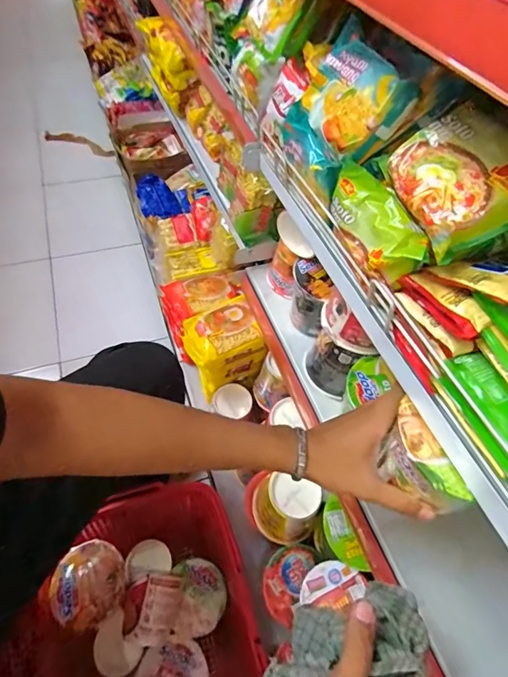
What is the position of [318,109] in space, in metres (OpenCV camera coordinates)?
(0.070, -0.252, 0.427)

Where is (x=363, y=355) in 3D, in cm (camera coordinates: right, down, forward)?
(14.7, 1.9, 56.2)

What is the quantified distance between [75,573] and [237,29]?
83.5 cm

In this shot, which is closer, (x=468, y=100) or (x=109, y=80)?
(x=468, y=100)

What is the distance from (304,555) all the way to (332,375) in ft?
0.93

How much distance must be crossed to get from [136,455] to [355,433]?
0.21 m

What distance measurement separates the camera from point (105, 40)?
1.64m

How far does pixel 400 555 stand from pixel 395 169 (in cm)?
45.5

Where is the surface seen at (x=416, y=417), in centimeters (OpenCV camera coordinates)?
(14.9, 6.9, 39.3)

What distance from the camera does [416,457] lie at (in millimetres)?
371

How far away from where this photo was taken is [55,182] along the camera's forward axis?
1.47m

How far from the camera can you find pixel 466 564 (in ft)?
1.81

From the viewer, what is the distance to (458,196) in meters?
0.33

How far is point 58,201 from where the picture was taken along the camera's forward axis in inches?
59.55

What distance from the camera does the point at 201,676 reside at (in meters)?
0.69

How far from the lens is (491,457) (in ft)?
1.07

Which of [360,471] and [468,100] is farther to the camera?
[360,471]

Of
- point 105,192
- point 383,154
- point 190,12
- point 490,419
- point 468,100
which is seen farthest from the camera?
point 105,192

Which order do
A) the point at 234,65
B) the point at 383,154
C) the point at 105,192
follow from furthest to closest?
the point at 105,192 → the point at 234,65 → the point at 383,154

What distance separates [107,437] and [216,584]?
518 mm

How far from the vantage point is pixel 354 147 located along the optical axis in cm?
38.5

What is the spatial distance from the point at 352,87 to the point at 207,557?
775mm

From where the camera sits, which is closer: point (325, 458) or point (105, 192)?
point (325, 458)
